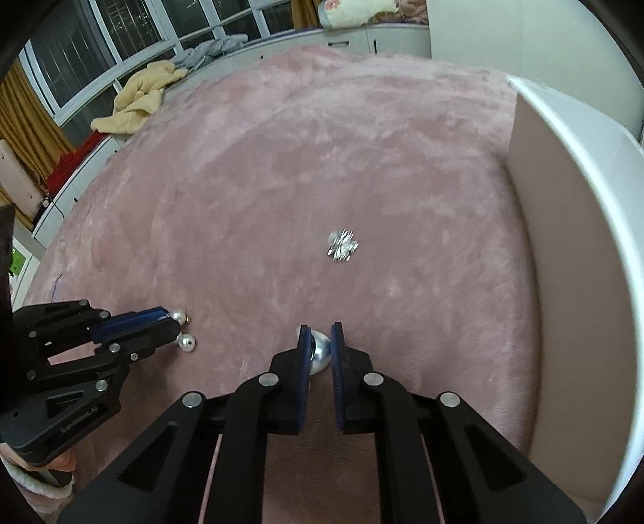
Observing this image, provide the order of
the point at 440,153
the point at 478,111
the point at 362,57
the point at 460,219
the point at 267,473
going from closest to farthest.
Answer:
the point at 267,473, the point at 460,219, the point at 440,153, the point at 478,111, the point at 362,57

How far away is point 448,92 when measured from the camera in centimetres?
26.1

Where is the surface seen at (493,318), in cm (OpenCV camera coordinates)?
(10.4, 3.1, 12.2)

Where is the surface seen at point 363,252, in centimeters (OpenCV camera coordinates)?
(2.8, -1.0, 16.3)

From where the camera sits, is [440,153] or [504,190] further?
[440,153]

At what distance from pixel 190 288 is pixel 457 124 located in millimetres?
317

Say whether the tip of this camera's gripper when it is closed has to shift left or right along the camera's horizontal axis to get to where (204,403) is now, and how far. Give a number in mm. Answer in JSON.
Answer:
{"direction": "left", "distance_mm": 40}

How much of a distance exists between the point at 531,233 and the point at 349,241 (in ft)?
0.484

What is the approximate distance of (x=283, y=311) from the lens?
0.507 feet

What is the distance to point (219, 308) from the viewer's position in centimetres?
15.6

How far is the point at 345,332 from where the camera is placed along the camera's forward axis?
0.141 metres

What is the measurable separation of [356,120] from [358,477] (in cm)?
31.3

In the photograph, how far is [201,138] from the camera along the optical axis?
252mm

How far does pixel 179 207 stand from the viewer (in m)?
0.208

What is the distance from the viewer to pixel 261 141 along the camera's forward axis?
23.6 centimetres

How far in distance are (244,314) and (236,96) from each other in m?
0.332

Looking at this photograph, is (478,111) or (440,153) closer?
(440,153)

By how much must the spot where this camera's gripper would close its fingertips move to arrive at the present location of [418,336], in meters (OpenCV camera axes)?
(0.054, 0.003, 0.000)

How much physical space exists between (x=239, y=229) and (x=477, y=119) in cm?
30.2

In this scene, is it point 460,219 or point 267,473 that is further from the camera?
point 460,219

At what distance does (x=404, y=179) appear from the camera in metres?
0.187

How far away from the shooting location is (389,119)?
0.778 ft

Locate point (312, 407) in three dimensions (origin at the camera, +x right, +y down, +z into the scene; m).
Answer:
(-0.005, 0.077, 0.122)

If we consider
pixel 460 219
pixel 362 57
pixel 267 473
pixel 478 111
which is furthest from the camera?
pixel 362 57

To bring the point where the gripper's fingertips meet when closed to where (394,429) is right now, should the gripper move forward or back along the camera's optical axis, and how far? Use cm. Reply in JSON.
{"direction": "back", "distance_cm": 7.3}

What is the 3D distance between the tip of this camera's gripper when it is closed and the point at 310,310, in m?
0.027

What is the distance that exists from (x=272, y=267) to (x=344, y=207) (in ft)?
0.230
